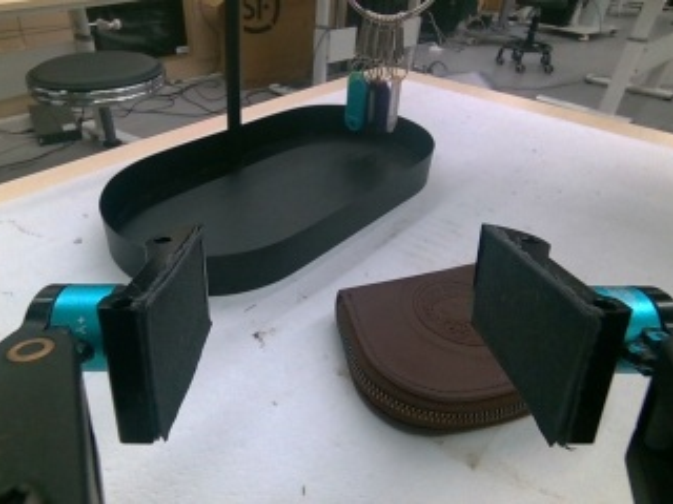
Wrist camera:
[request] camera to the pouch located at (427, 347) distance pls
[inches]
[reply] 8.4
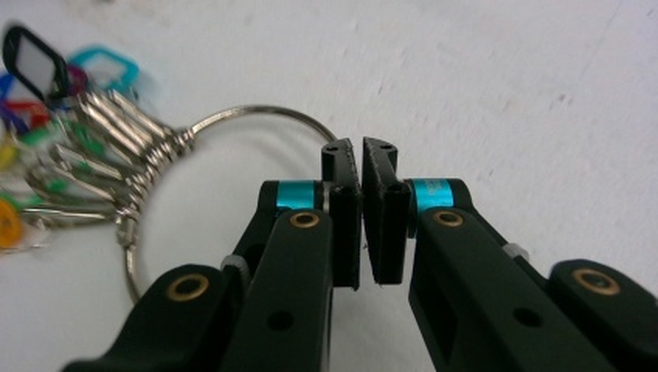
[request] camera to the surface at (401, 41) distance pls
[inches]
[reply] 6.7
